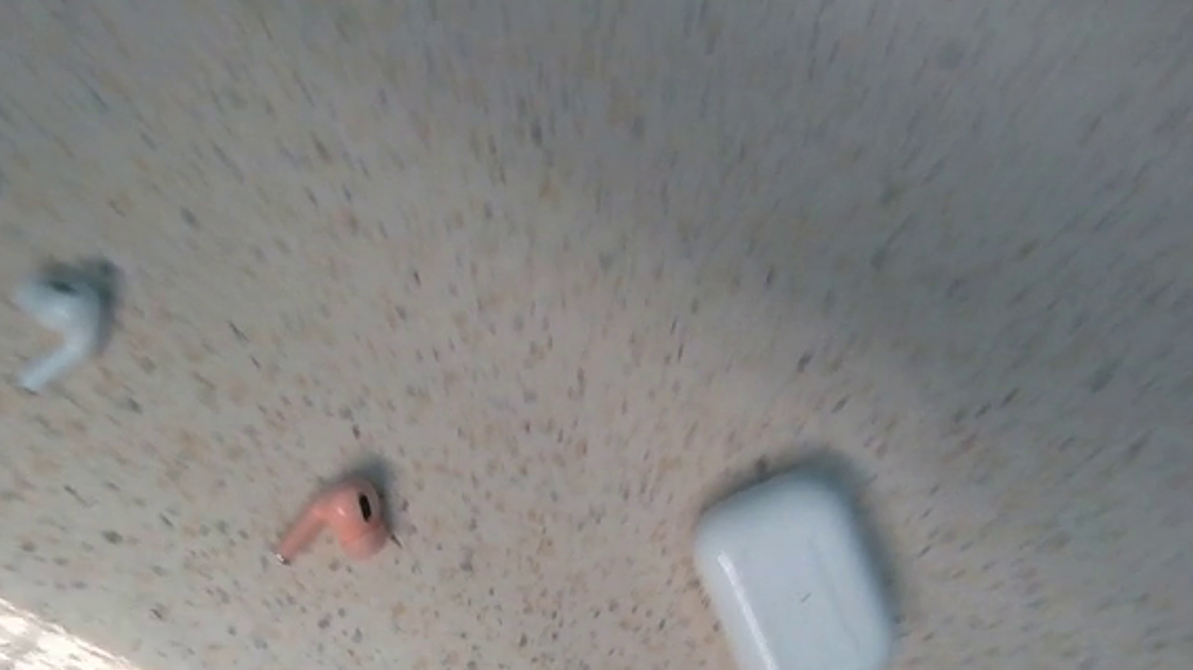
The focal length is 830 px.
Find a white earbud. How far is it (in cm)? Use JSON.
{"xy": [68, 299], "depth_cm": 21.1}
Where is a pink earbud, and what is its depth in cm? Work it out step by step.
Location: (347, 507)
Edges: (295, 523), (383, 518)
Size in the image = sqrt((383 - 295)^2 + (523 - 518)^2) = 88 px
True size ≈ 2.4 cm
Depth = focal length * true size / size in the image = 830 * 2.4 / 88 = 22.6 cm
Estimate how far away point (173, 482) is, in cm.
22.6
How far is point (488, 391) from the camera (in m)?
0.229
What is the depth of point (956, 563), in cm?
23.6
